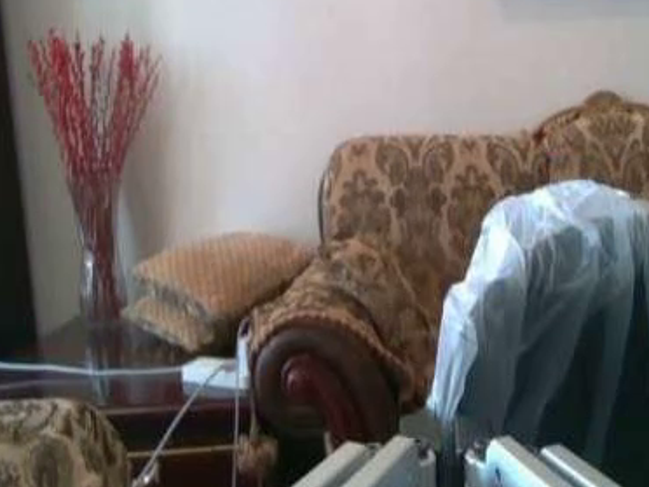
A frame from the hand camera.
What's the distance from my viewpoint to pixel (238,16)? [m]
2.206 metres

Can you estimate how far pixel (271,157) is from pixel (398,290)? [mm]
920 millimetres

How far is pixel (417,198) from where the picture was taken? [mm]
1874 millimetres

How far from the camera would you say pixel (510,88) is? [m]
2.123 metres

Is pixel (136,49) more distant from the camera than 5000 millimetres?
no

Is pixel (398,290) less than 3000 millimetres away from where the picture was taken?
yes

